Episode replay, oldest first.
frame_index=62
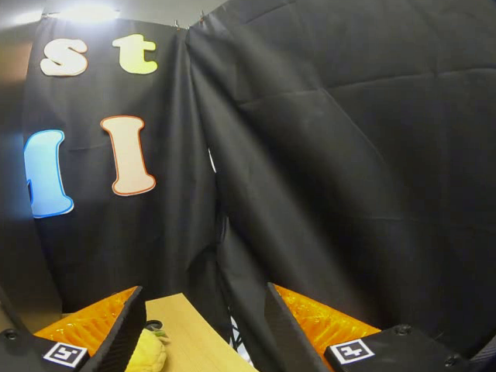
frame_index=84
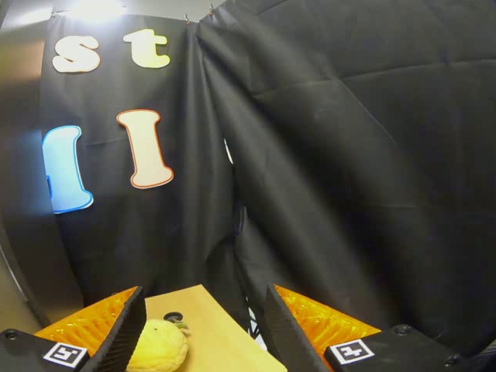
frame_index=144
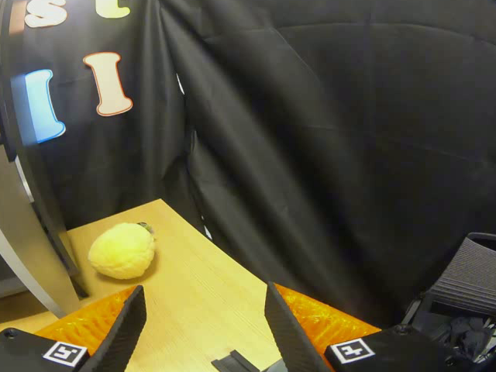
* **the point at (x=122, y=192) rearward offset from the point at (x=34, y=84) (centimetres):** 38.5
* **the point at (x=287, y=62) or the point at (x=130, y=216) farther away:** point at (x=130, y=216)
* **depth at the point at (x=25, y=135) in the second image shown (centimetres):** 29.6
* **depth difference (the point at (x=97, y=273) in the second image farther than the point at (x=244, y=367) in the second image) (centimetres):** 20.1
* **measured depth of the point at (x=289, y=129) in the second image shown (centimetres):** 71.5
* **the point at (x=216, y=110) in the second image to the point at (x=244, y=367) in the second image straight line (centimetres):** 99.0
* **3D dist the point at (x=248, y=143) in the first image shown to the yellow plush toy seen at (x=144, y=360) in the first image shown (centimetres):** 74.9
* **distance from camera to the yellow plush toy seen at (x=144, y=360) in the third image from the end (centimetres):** 34.2
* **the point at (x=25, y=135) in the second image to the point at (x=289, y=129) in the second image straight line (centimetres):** 67.3
